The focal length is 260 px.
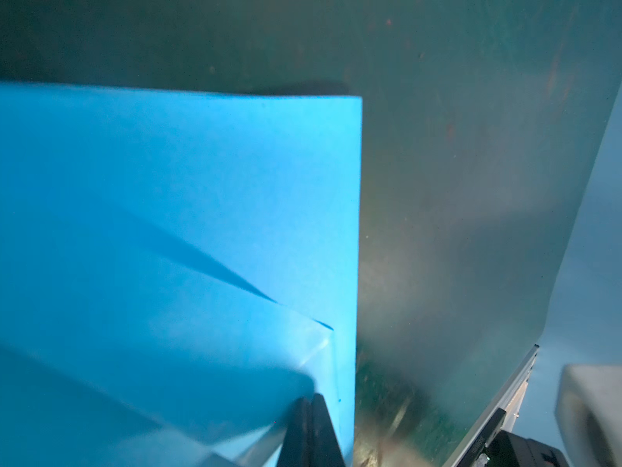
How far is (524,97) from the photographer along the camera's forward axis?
154 millimetres

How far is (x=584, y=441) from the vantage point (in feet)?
0.250

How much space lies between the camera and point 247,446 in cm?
7.6

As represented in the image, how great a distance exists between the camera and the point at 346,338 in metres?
0.098

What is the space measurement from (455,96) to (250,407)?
13.0 centimetres

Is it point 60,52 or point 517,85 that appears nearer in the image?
point 60,52

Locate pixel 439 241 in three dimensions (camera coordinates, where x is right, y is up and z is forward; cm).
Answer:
(6.4, -0.4, 13.1)

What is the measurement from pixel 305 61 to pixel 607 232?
0.576 m

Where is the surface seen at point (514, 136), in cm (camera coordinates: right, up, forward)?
(12.0, 5.3, 15.8)

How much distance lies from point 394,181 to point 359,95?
32 millimetres

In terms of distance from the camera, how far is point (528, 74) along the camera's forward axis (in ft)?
0.491

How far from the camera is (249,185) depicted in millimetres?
61

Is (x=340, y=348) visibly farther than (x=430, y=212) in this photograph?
No

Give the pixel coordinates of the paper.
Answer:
(150,193)

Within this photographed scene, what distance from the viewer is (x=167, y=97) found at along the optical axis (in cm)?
4.9

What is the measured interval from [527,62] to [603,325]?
1.721ft

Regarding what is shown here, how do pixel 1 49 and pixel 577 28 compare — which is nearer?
pixel 1 49

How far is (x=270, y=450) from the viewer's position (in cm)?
8.3
